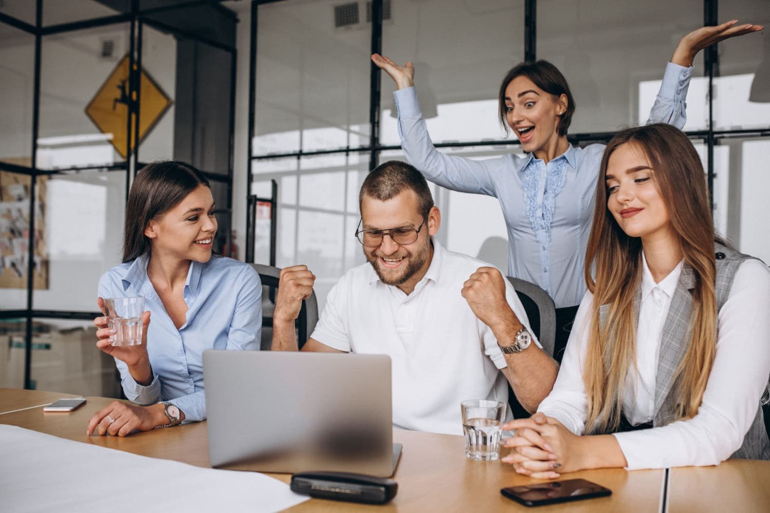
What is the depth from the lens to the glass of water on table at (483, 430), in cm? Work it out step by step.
Edge pixels: (483, 399), (483, 460)
Actual size across the line of sight: about 11.4 cm
Size in pixels = 460 - 399 = 61 px
Focal length: about 620 px
Distance = focal length * actual size / size in pixels = 620 * 11.4 / 61 = 115.9 cm
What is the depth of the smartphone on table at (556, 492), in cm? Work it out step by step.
Edge pixels: (508, 498), (604, 487)
Actual size across the line of sight: about 15.0 cm
Size in pixels = sqrt((604 - 508)^2 + (498 - 487)^2) = 97 px
Distance = focal length * actual size / size in pixels = 620 * 15.0 / 97 = 95.9 cm
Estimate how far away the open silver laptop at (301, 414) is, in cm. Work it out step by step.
Edge pixels: (206, 410), (392, 416)
Actual size across the line of sight: about 31.1 cm
Size in pixels = sqrt((392 - 206)^2 + (416 - 410)^2) = 186 px
Distance = focal length * actual size / size in pixels = 620 * 31.1 / 186 = 103.7 cm
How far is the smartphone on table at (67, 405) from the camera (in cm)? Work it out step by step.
Edge pixels: (44, 406), (83, 405)
Actual size across the line of sight: about 10.0 cm
Size in pixels = sqrt((83 - 44)^2 + (406 - 405)^2) = 39 px
Distance = focal length * actual size / size in pixels = 620 * 10.0 / 39 = 159.0 cm
